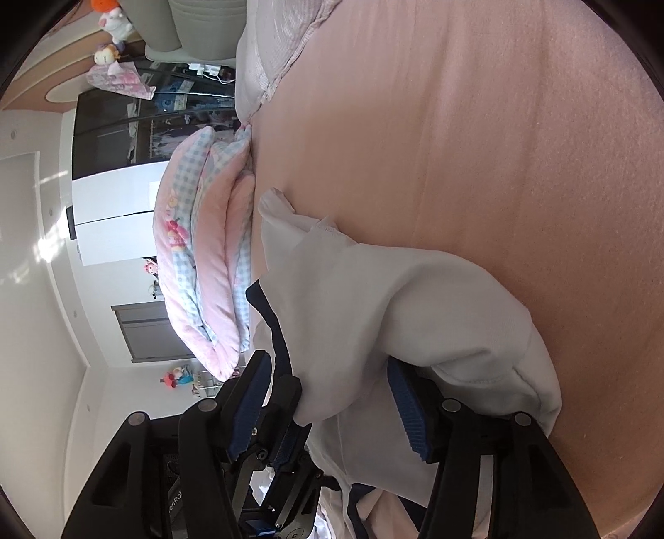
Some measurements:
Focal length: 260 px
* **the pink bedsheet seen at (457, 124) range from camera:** 0.074m
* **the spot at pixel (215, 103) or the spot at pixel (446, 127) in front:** the spot at pixel (446, 127)
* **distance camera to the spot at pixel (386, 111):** 0.114m
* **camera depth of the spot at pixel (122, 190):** 1.412m
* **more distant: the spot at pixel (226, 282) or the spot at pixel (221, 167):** the spot at pixel (226, 282)
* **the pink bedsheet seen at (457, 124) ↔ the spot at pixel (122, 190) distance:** 2.290m
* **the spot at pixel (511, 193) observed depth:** 0.060m
